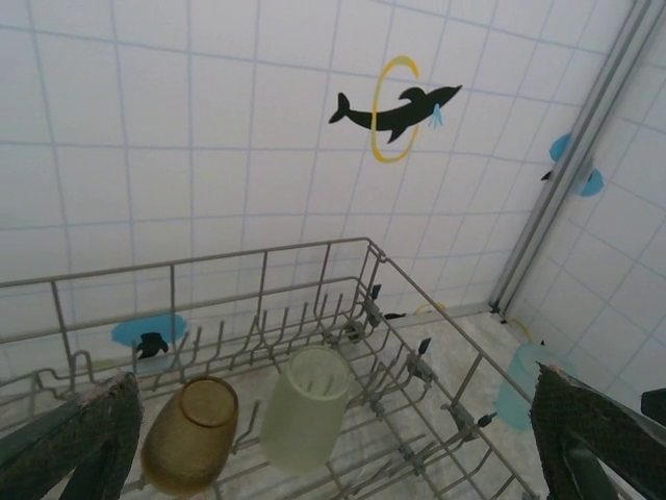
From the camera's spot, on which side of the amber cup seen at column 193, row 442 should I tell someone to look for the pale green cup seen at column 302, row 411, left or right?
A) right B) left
A) right

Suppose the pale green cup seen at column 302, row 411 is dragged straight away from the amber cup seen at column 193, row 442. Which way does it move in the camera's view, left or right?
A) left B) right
B) right

